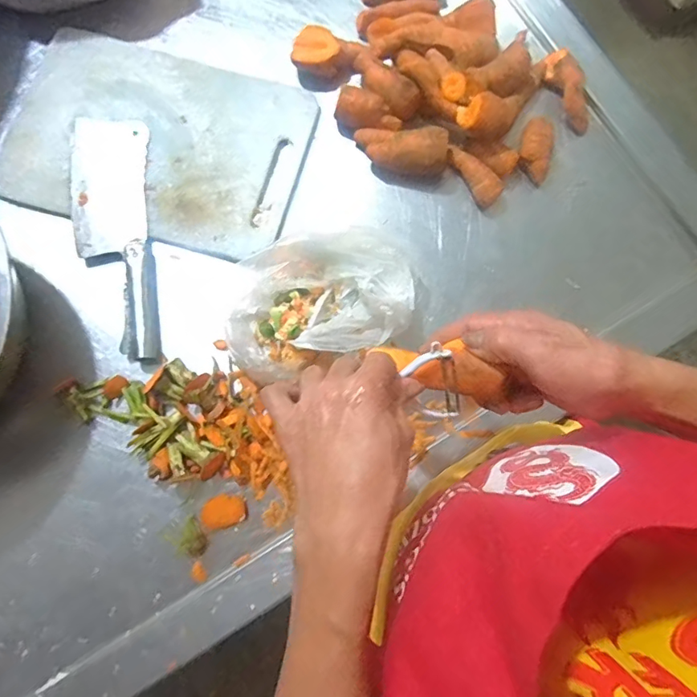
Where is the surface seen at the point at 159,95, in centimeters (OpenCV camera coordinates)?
(-23.1, -31.0, 60.2)

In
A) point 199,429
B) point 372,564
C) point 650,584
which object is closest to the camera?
point 650,584

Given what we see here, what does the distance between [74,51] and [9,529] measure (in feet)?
1.868

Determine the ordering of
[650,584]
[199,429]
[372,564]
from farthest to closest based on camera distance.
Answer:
1. [199,429]
2. [372,564]
3. [650,584]

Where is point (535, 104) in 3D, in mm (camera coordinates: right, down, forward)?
(241, -314, 635)

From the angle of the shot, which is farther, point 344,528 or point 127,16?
point 127,16

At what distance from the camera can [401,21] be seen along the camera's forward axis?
2.041ft

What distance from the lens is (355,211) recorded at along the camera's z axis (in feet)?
1.967

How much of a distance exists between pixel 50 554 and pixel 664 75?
1985 mm

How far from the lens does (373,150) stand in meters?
0.583

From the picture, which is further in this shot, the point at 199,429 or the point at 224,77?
the point at 224,77

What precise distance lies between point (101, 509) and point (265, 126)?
0.474 meters

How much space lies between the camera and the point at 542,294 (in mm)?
588

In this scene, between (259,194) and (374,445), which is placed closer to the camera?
(374,445)

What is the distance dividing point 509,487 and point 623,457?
0.079 meters

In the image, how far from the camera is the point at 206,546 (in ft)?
1.726

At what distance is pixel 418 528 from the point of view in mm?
364

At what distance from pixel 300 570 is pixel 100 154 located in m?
0.536

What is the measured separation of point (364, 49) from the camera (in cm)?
59.1

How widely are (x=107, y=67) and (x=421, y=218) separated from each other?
42.7 centimetres

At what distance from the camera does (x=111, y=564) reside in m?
0.511

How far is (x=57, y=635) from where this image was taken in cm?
50.5

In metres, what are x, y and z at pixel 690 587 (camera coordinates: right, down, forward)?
(0.156, 0.109, 0.224)
